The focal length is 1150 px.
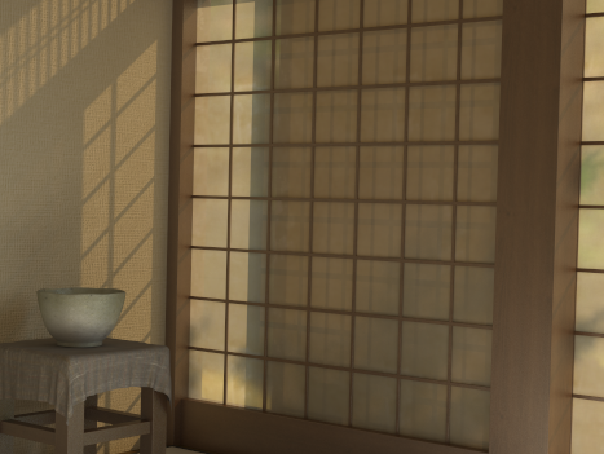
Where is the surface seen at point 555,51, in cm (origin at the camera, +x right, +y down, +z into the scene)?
(97, -67, 434)

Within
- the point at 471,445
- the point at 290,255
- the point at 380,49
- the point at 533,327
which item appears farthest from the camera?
the point at 290,255

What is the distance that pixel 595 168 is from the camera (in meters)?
4.45

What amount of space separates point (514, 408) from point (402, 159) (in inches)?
45.8

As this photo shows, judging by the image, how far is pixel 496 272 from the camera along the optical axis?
4498mm

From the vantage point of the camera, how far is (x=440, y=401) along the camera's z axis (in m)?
4.77

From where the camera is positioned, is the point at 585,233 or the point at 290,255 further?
the point at 290,255

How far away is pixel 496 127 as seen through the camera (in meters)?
4.61

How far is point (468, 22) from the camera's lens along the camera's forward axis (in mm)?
4689

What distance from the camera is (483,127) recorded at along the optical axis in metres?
4.65

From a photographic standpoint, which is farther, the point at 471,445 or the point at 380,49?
the point at 380,49

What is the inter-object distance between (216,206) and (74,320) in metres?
1.20

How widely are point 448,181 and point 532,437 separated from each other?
1102mm

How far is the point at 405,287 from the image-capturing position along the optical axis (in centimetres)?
489

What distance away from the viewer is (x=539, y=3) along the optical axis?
4.38m

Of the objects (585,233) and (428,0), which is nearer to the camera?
(585,233)

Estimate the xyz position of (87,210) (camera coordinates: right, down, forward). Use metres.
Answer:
(-0.98, -0.08, 5.30)

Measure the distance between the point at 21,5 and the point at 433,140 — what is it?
6.10 feet

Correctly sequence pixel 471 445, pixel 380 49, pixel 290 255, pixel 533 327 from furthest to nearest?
1. pixel 290 255
2. pixel 380 49
3. pixel 471 445
4. pixel 533 327

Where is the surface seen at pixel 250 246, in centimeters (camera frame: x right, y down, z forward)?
(-24, 9, 546)

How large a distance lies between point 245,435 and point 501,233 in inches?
67.0

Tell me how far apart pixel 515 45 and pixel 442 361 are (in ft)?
4.36

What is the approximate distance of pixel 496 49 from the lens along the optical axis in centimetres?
461
